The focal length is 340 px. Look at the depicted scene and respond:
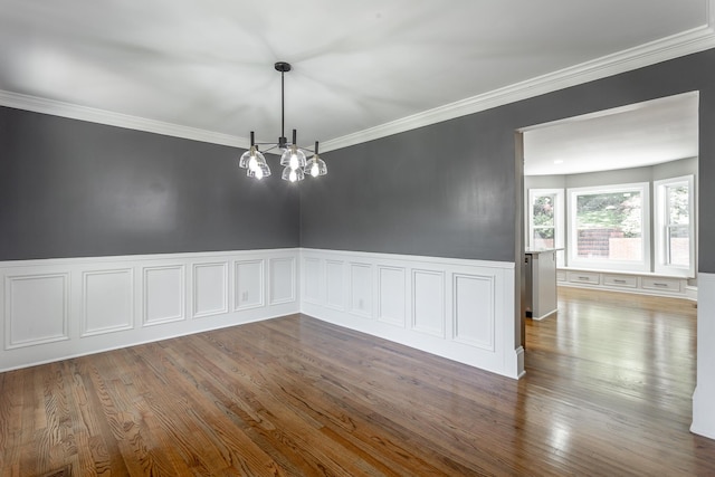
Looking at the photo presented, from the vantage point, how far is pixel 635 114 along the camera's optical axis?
144 inches

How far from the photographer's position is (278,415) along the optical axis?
2449 millimetres

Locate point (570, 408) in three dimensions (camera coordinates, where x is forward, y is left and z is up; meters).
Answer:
(2.52, -1.56, -1.24)

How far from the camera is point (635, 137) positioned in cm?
467

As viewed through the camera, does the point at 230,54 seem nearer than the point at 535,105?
Yes

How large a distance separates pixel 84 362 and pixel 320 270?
2852 millimetres

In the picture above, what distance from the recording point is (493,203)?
3.21 meters

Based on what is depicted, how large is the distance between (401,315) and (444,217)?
1254 mm

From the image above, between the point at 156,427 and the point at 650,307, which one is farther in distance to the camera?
the point at 650,307

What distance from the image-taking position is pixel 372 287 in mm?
4359

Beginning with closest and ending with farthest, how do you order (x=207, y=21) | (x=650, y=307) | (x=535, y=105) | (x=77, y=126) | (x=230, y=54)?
(x=207, y=21), (x=230, y=54), (x=535, y=105), (x=77, y=126), (x=650, y=307)

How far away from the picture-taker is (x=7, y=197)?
3225mm

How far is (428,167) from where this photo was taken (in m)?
3.72

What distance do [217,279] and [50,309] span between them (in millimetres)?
1669

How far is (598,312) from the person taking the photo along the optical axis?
5.34m

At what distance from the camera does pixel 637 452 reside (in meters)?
2.02

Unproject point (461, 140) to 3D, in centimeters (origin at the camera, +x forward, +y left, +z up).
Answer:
(343, -104, 98)

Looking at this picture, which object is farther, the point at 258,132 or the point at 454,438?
the point at 258,132

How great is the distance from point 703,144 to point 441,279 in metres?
2.19

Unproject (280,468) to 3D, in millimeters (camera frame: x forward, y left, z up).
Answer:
(1909, 424, -1276)

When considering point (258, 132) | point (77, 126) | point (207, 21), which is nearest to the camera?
point (207, 21)

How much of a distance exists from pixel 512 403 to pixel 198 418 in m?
2.29

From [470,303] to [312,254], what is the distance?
2630mm
